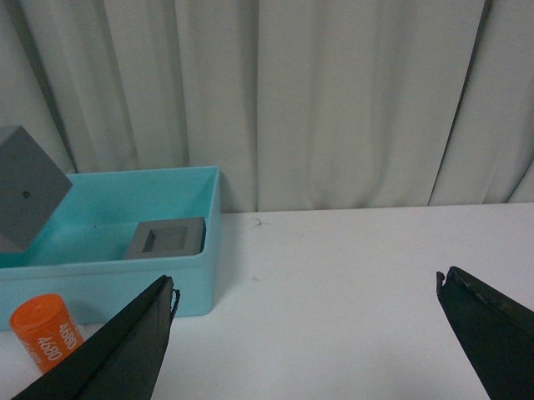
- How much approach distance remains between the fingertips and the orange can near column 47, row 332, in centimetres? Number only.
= 13.3
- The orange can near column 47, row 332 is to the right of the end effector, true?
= No
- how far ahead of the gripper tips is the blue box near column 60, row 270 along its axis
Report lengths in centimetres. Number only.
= 18.9
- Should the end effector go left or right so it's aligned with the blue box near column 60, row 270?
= left
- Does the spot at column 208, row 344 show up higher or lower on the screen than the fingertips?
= Lower
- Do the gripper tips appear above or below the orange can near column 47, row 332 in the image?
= Above
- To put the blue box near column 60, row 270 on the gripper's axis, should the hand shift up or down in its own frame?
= down
